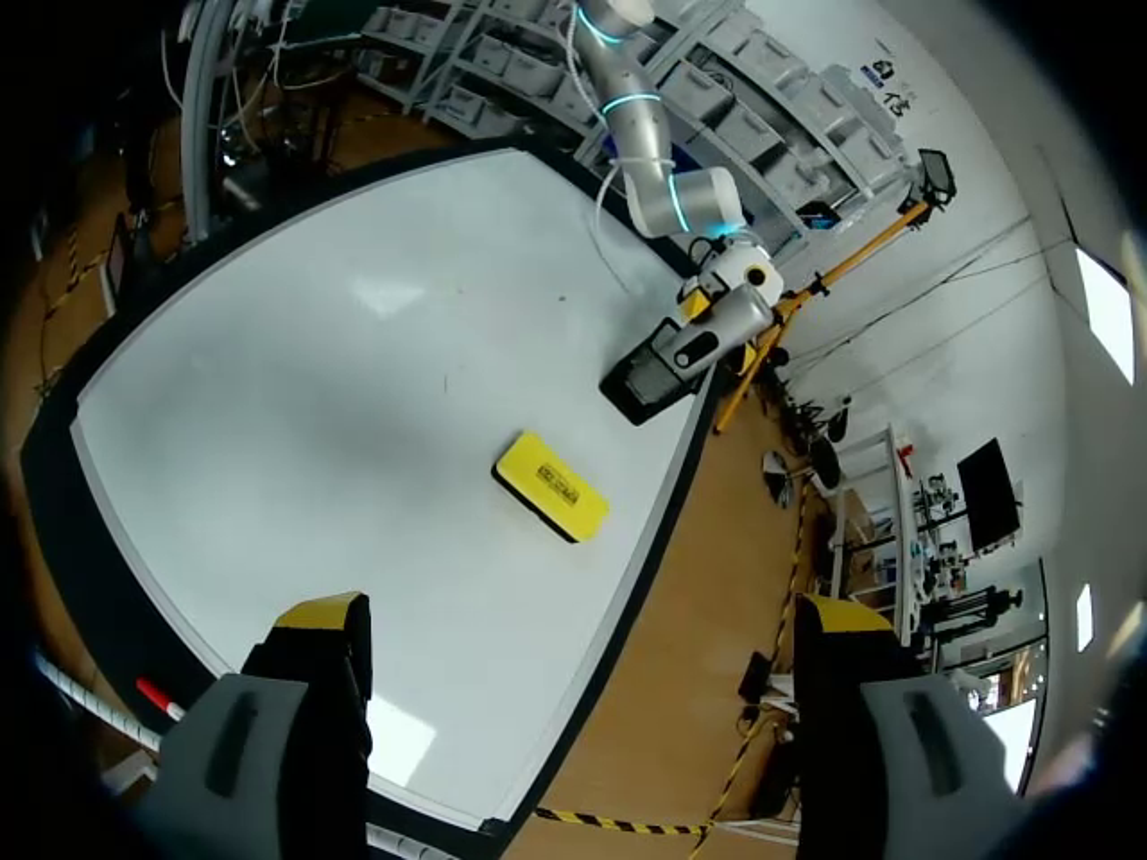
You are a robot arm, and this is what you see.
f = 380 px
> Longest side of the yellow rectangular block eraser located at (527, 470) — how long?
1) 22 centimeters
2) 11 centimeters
2
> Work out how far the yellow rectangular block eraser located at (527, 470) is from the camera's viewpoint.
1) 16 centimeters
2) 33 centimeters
2
